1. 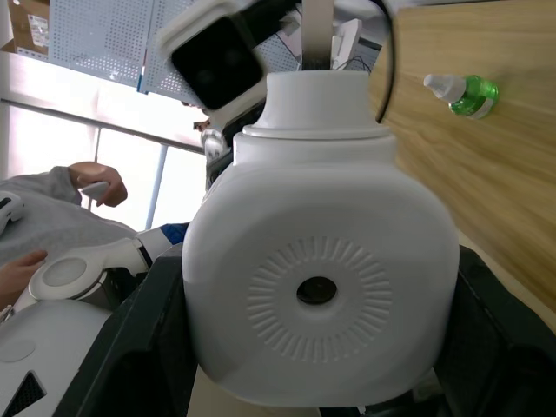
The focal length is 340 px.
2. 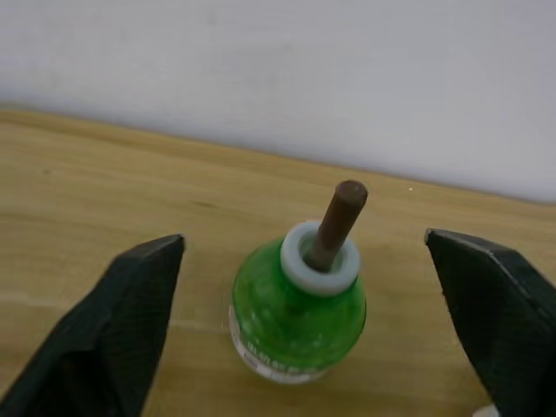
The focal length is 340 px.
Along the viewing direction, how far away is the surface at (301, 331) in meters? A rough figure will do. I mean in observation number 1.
0.07m.
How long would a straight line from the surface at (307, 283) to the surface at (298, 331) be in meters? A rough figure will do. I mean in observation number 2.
0.02m.
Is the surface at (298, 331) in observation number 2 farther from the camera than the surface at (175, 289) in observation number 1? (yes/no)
Yes.
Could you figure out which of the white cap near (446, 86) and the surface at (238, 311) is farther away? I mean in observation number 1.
The white cap near (446, 86).
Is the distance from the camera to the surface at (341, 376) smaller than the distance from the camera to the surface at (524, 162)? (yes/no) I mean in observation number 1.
Yes.
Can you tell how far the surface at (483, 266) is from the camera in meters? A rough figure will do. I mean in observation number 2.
0.07m.
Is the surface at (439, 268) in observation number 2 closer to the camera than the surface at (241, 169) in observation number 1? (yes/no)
No.
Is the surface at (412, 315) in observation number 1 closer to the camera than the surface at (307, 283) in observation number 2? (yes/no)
Yes.
